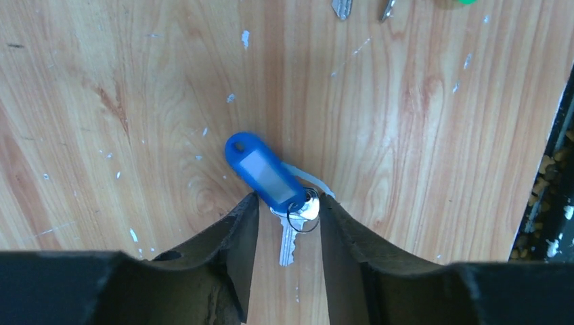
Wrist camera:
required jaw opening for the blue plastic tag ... 1.8 centimetres
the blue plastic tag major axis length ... 4.5 centimetres
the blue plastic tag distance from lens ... 13.1 centimetres
